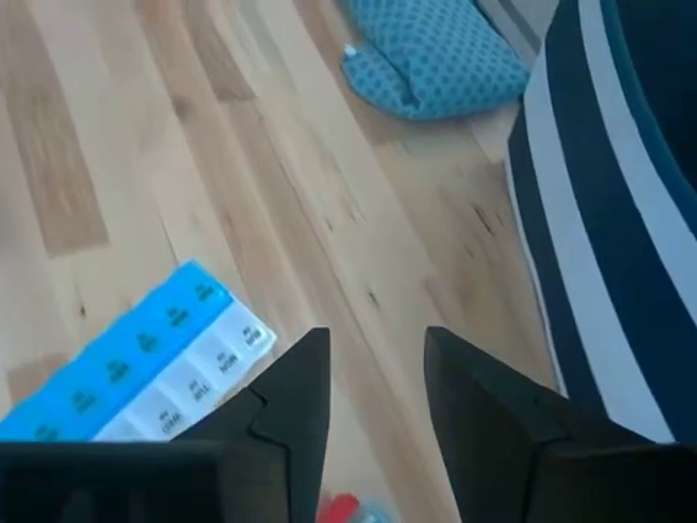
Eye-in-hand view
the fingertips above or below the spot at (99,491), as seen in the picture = above
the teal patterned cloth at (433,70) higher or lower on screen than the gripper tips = higher
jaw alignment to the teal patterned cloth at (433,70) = right by 0.090m, up by 0.073m
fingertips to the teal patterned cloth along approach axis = 0.417m
